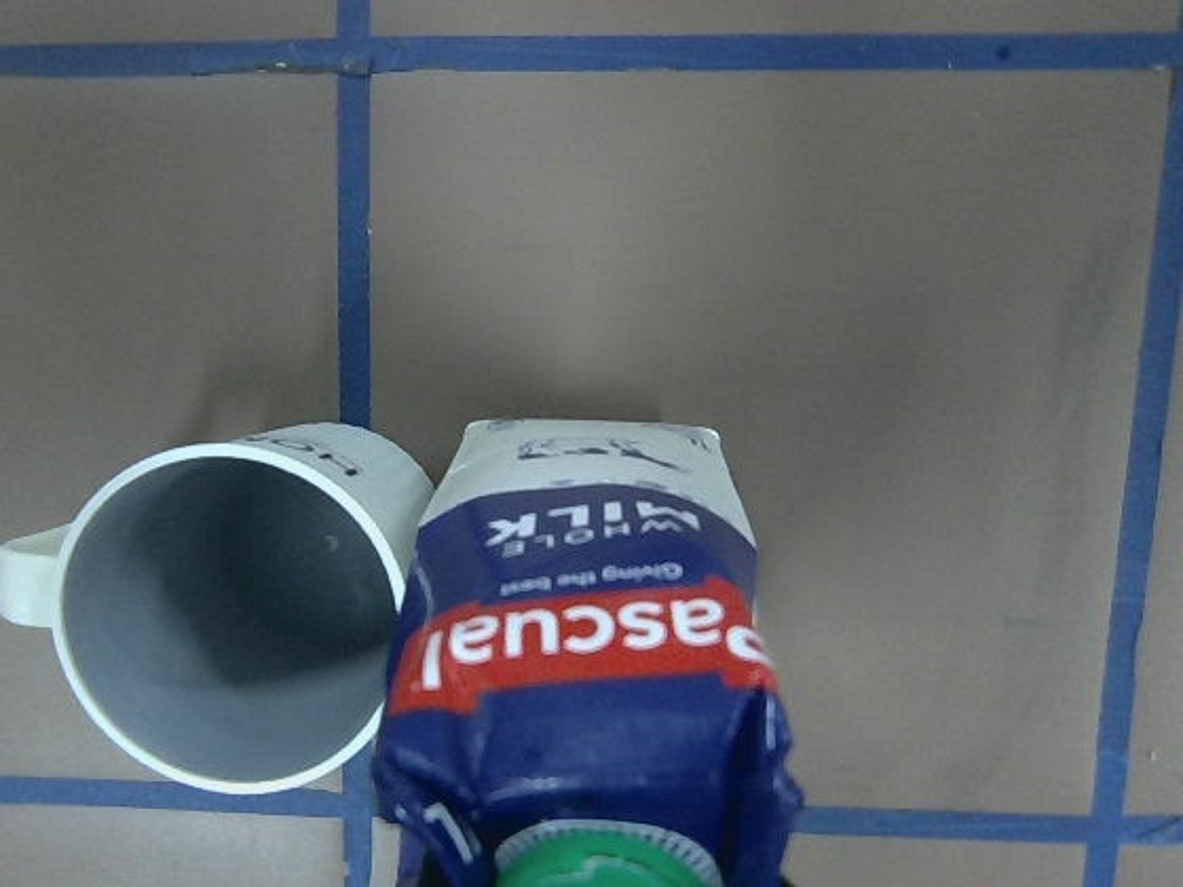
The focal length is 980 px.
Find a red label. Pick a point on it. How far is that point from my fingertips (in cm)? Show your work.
Where the fingertips would meet: pixel (585, 867), depth: about 16.0 cm
Red label: pixel (691, 628), depth: about 15.0 cm
Forward = object depth - fingertip depth = 15.0 - 16.0 = -1.0 cm
Right of the fingertips: about 1.6 cm
Down from the fingertips: about -4.0 cm
Distance = sqrt(forward^2 + right^2 + down^2) = sqrt((-1.0)^2 + 1.6^2 + (-4.0)^2) = 4.4 cm
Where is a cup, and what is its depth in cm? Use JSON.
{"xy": [218, 596], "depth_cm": 29.7}
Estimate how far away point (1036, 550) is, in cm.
30.2
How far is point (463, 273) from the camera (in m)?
0.298
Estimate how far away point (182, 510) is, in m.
0.268
